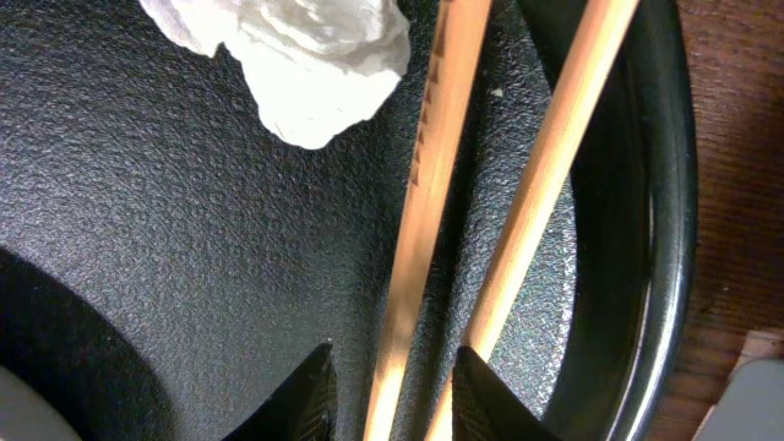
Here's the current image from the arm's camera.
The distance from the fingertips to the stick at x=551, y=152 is 61mm.
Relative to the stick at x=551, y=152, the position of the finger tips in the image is lower.
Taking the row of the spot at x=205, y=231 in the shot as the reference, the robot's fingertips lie below it.
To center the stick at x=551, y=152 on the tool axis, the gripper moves 34mm to the right and 50mm up.
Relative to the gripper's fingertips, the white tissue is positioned 14mm to the left, 69mm up and 15mm forward.
